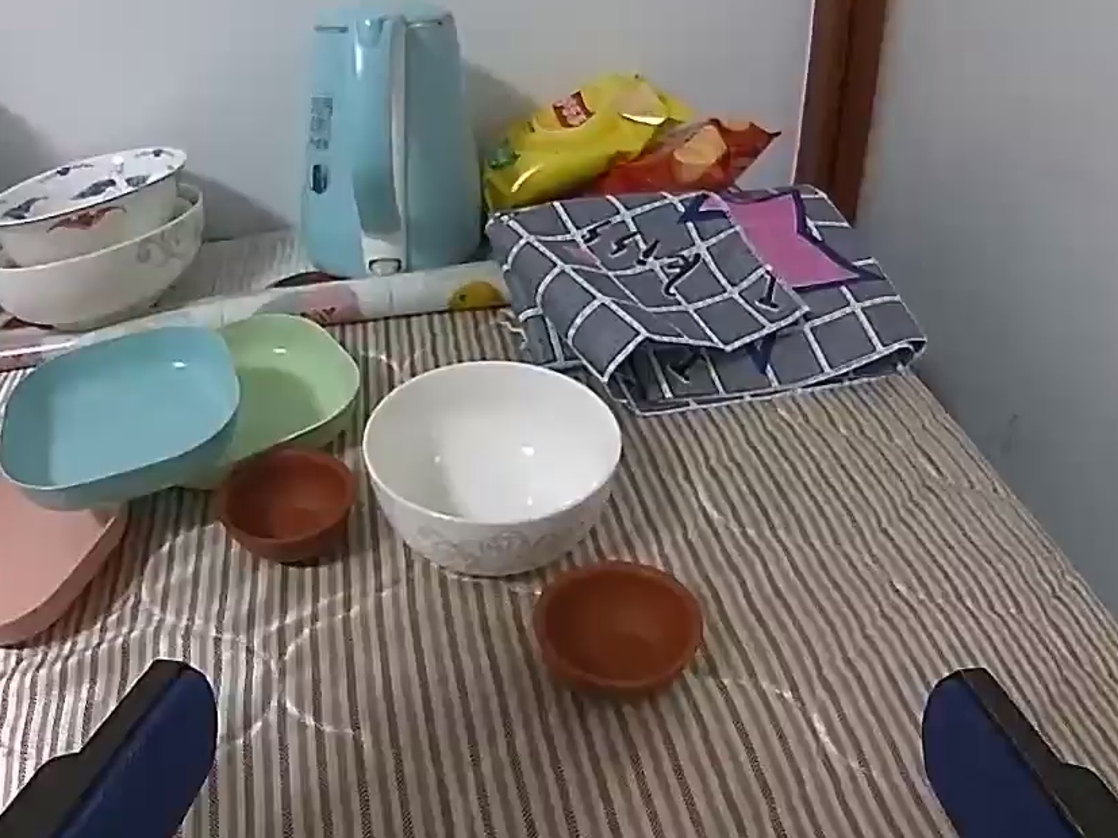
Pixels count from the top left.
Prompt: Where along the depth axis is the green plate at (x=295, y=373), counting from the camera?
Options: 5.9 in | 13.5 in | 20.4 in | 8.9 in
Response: 20.4 in

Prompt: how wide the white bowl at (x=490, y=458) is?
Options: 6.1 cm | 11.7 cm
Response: 11.7 cm

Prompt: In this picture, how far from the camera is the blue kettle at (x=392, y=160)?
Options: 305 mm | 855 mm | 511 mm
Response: 511 mm

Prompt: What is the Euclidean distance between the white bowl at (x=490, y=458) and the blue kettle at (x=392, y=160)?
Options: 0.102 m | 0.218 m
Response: 0.218 m

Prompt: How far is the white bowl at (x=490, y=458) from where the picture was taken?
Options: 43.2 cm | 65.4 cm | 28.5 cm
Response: 43.2 cm

